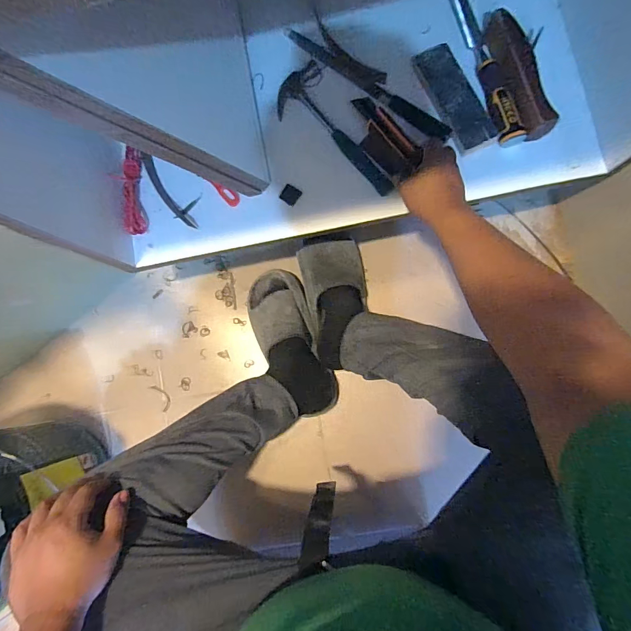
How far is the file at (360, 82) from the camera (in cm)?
59.5
